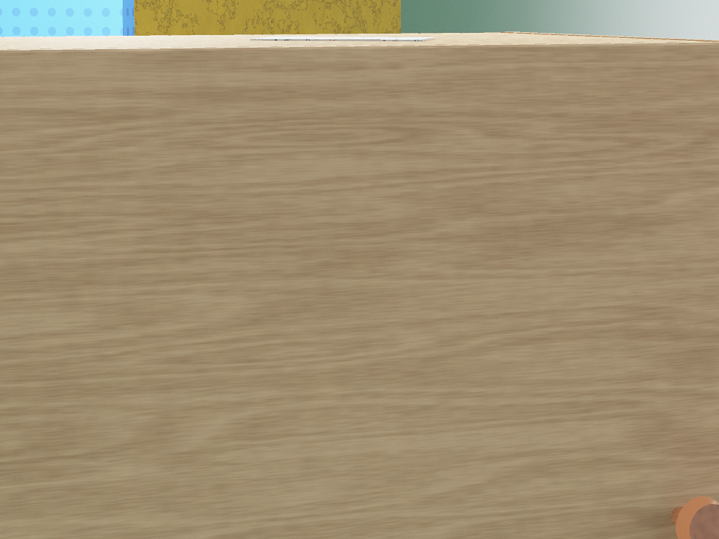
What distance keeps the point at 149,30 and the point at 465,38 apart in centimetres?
480.5

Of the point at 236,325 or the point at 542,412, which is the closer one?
the point at 236,325

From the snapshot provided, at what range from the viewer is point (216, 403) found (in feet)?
3.377

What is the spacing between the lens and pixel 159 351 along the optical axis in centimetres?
101.5

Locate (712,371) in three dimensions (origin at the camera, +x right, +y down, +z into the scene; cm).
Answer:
(17.3, 5.0, 113.5)

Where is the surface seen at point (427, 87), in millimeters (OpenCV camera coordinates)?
(31, -83, 1054)

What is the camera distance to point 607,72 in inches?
42.99

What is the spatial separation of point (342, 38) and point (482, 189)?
0.125 metres

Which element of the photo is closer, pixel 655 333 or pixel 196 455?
pixel 196 455

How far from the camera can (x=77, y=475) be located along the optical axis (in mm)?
1006

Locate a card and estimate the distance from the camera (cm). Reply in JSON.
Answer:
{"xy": [342, 38], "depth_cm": 114.6}

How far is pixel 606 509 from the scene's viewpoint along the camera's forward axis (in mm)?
1119

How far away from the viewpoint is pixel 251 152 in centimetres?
102.3

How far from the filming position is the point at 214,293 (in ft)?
3.356

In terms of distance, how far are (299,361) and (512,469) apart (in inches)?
4.87

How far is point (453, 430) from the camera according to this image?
1.080 m

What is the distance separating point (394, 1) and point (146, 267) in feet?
19.127
